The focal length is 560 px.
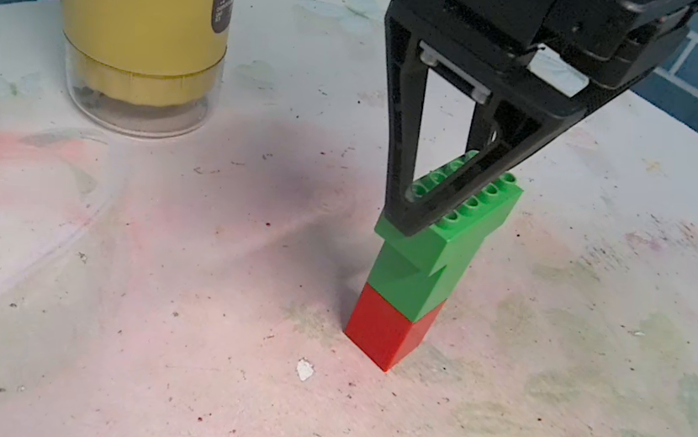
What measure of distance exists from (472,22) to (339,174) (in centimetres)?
23.2

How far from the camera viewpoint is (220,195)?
0.36m

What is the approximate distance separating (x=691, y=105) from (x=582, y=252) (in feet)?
1.27

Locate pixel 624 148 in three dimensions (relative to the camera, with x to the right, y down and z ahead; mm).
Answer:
(243, -53, 581)

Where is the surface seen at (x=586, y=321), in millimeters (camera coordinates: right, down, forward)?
(147, 64, 385)

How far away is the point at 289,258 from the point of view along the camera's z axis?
34.3 cm

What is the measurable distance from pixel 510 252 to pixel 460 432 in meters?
0.15

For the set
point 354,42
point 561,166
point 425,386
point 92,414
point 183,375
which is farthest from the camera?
point 354,42

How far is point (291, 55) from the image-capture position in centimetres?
52.5

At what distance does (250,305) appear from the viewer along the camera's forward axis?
0.31 meters

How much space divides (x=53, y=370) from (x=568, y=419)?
270mm

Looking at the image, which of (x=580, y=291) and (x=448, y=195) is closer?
(x=448, y=195)

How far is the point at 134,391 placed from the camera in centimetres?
24.6

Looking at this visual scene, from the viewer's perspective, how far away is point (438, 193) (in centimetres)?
23.3

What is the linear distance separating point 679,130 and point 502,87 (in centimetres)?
53.2

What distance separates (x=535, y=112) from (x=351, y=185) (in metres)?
0.23

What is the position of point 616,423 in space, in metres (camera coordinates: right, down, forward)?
(0.145, 0.108, 0.329)

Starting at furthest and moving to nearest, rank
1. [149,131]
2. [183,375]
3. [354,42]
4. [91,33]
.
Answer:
[354,42]
[149,131]
[91,33]
[183,375]

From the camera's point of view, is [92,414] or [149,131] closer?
[92,414]

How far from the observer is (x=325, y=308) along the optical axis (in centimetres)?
32.1

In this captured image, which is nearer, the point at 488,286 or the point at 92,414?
the point at 92,414

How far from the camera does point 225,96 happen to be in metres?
0.45

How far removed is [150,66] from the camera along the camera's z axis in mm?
353
